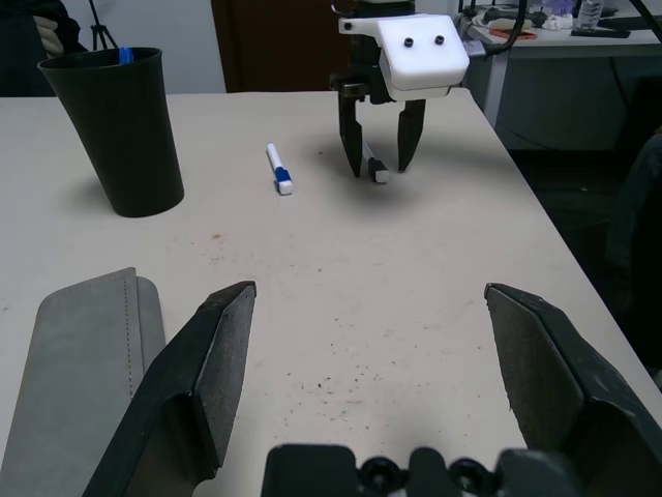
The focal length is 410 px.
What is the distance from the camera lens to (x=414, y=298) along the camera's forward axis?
23.4 cm

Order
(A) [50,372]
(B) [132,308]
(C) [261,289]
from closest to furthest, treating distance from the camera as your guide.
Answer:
(A) [50,372] → (B) [132,308] → (C) [261,289]

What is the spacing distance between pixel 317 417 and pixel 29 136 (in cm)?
55.2

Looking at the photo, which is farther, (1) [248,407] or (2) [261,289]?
(2) [261,289]

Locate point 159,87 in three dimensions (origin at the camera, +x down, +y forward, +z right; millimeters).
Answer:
(-118, 294, -125)

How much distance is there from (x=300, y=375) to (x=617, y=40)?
51.36 inches

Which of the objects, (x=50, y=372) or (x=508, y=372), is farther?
(x=50, y=372)

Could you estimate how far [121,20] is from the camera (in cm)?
196.7

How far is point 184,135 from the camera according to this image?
1.601ft

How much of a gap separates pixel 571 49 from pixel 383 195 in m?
1.057

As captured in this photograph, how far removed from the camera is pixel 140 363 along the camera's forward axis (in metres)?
0.170

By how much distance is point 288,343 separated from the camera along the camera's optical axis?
210mm

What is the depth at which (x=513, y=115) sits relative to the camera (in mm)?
1969

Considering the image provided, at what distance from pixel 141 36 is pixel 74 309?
7.444 ft

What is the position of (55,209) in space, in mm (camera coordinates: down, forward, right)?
(-34, 344, -236)

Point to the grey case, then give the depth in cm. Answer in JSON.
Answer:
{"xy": [84, 374], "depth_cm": 16.4}

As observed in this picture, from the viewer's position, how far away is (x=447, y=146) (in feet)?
1.371

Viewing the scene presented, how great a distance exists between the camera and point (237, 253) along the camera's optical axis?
279 millimetres
